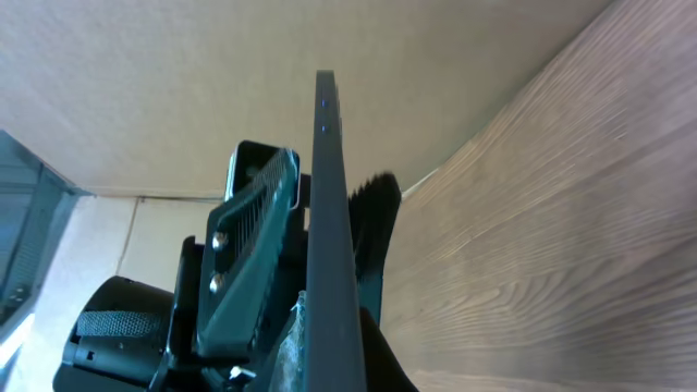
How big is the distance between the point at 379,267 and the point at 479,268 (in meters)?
0.48

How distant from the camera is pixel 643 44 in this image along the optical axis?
0.34m

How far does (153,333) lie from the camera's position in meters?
0.20

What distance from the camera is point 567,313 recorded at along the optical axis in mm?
411

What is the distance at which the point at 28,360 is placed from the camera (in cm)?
82.4

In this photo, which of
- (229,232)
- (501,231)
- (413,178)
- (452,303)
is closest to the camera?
(229,232)

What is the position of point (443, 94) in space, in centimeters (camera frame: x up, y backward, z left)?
(15.4, -54.5, -15.2)

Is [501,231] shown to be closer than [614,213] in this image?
No

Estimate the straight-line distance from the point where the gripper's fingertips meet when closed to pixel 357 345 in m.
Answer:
0.04

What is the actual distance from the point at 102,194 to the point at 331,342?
106.3cm

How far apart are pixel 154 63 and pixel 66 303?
0.72 metres

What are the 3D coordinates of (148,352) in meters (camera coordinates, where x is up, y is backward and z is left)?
(-0.089, -0.197, 0.110)

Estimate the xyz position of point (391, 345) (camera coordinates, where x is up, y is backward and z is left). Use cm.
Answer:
(-39.1, -90.9, -11.9)

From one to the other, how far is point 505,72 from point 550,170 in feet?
0.53

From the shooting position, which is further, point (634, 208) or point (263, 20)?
point (263, 20)

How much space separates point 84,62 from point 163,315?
43.8cm

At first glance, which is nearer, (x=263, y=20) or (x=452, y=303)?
(x=263, y=20)

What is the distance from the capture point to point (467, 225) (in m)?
0.60

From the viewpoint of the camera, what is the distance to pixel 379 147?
704 millimetres

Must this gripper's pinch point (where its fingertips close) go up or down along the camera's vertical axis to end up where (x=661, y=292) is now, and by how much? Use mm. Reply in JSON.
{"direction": "down", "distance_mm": 55}

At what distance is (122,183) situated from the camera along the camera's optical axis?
850mm

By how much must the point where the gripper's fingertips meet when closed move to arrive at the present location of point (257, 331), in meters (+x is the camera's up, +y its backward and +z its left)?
(-0.022, -0.052, 0.036)

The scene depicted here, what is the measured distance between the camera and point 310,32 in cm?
41.4

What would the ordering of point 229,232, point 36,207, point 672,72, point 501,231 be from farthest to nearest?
point 36,207
point 501,231
point 672,72
point 229,232

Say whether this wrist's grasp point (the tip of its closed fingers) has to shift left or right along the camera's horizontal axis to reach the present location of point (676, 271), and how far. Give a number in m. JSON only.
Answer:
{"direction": "right", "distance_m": 0.291}

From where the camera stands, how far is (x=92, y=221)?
36.31 inches

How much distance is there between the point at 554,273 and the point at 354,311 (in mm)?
451
